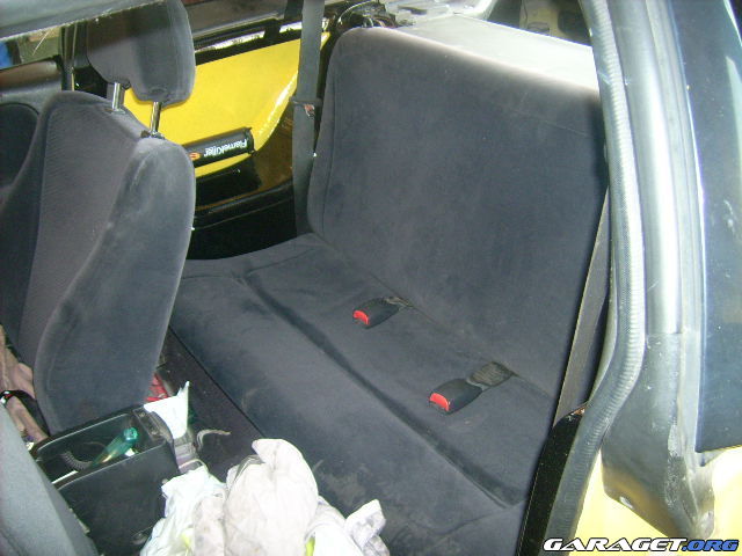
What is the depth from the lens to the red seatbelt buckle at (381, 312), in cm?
148.5
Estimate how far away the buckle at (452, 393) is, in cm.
126.0
